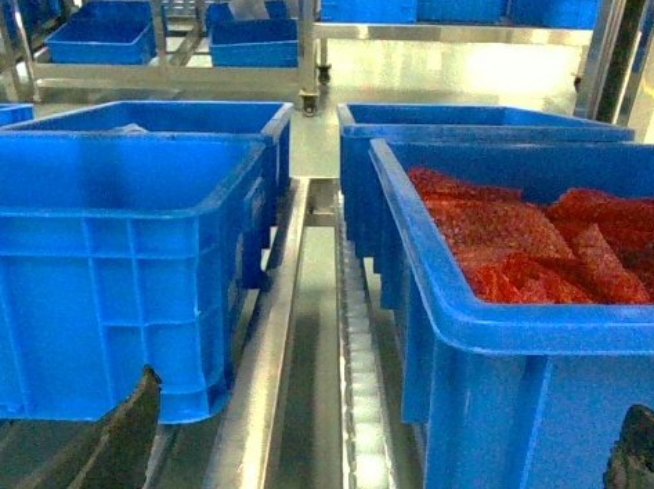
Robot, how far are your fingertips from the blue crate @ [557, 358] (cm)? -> I estimate 14.8 cm.
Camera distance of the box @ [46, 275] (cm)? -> 35.0 cm or so.
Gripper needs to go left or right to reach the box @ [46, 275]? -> For the box @ [46, 275], it's left.
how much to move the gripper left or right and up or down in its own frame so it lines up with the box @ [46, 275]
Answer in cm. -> Move the gripper 18.6 cm left and 10.1 cm down.
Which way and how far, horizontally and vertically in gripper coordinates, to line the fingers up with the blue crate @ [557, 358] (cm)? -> Move 8.5 cm right and 6.6 cm down.
